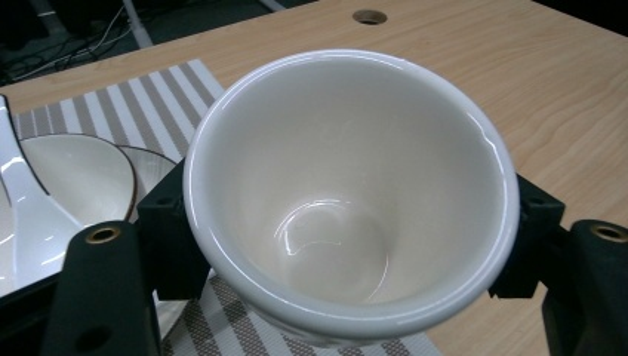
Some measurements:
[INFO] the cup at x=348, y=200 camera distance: 0.125 m
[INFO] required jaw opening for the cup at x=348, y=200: 0.076 m
